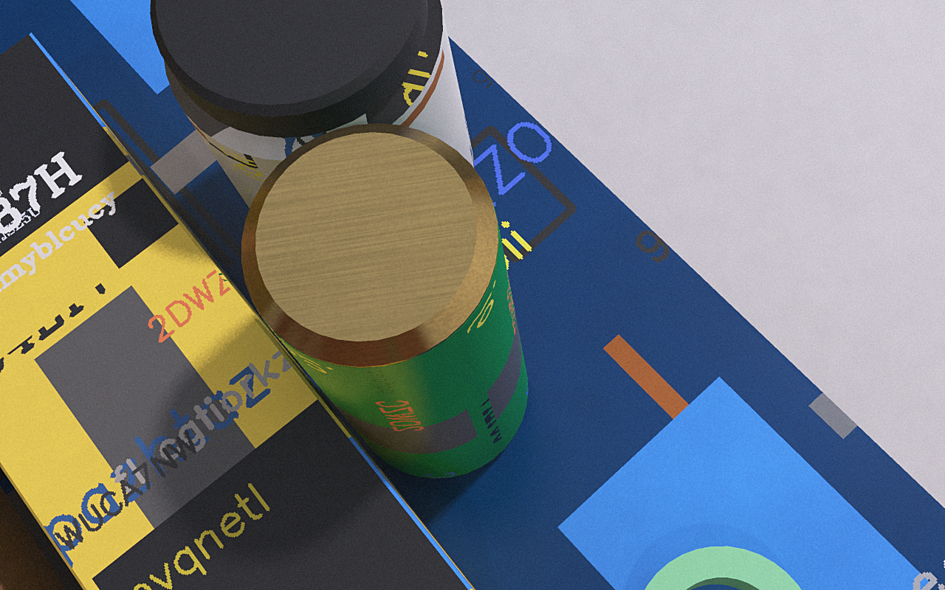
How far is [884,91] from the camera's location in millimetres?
1292

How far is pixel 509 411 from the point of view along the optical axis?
340mm

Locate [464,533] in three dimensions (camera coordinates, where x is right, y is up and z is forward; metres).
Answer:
(-0.002, -0.069, 0.366)

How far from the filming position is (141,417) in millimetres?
306

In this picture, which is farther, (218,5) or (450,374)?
(218,5)

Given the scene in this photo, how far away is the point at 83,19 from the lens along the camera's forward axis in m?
0.43

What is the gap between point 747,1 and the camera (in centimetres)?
133.9

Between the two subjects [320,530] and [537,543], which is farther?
[537,543]

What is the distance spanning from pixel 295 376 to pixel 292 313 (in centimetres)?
6.0

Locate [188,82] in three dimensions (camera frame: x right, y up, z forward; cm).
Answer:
(-6.5, 4.9, 28.9)

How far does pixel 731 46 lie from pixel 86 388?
43.90 inches

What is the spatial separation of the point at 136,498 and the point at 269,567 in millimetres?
37

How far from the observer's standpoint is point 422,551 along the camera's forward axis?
0.952ft

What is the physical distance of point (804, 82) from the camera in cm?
130.4

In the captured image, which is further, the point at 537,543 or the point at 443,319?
the point at 537,543

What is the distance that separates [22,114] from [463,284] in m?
0.15

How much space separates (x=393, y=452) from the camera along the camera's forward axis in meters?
0.34
